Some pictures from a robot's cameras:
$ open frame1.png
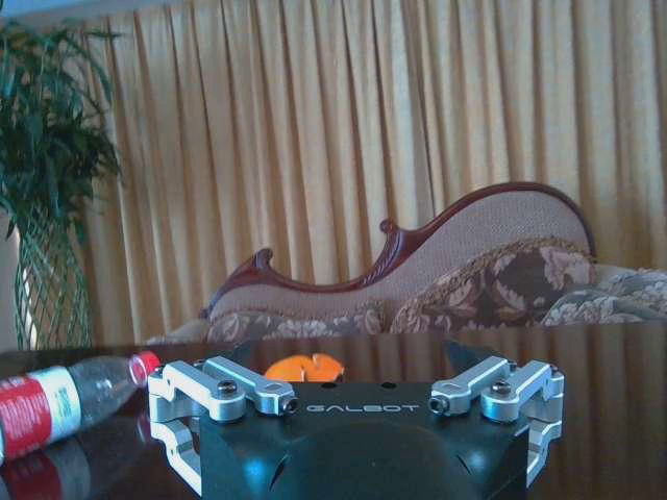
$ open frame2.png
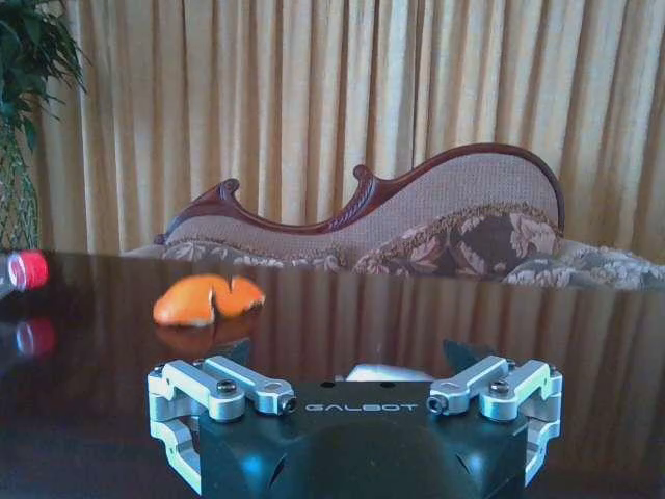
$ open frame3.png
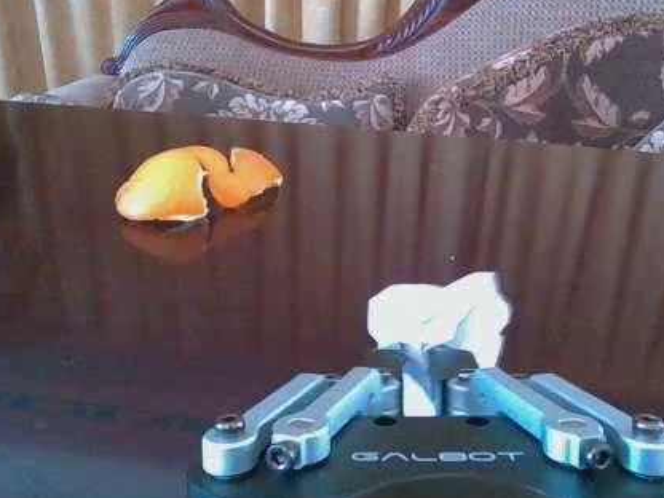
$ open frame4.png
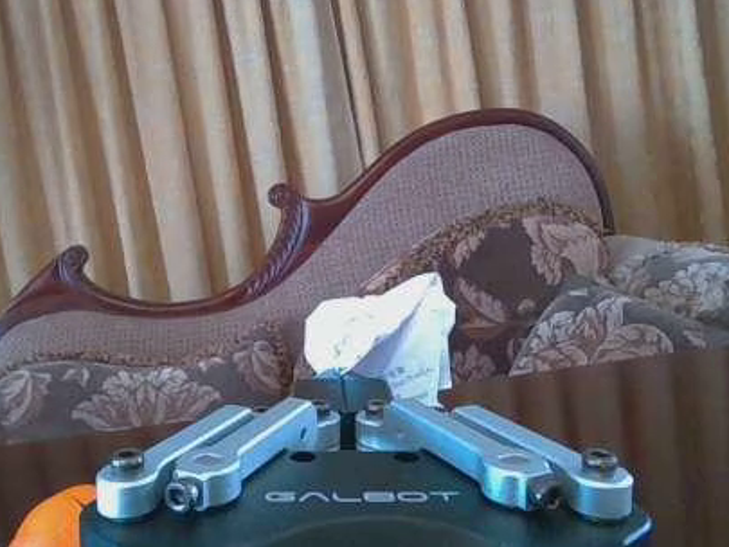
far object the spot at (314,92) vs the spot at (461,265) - the spot at (314,92)
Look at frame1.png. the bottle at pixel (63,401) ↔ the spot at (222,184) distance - 7.1 ft
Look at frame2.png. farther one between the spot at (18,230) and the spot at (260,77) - the spot at (260,77)
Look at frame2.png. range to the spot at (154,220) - 7.9 ft
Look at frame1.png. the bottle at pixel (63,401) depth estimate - 1.1 ft
